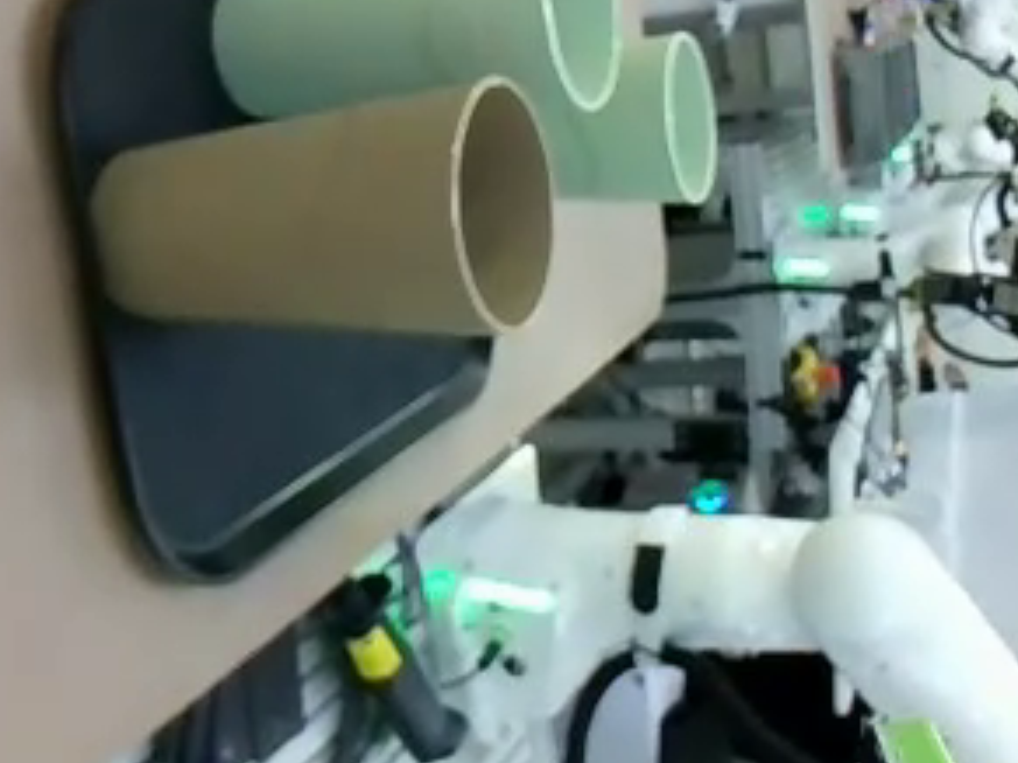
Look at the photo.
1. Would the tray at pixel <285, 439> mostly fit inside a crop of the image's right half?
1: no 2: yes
1: no
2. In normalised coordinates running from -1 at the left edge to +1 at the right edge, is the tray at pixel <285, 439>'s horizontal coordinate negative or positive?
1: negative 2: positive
1: negative
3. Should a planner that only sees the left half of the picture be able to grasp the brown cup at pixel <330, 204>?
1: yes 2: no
1: yes
